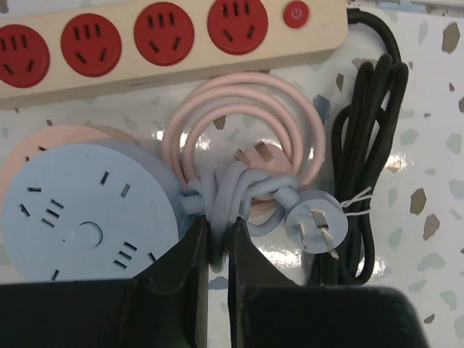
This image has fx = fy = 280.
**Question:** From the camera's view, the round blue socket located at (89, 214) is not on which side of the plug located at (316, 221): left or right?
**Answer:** Right

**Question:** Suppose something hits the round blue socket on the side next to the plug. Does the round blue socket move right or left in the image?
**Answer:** Left

